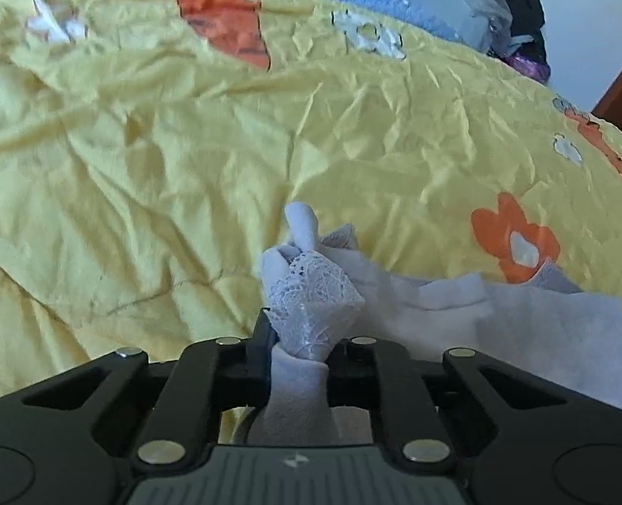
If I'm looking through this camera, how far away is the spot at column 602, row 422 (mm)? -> 60 mm
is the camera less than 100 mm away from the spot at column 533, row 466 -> Yes
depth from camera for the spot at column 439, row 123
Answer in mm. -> 394 mm
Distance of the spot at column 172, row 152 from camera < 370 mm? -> Yes
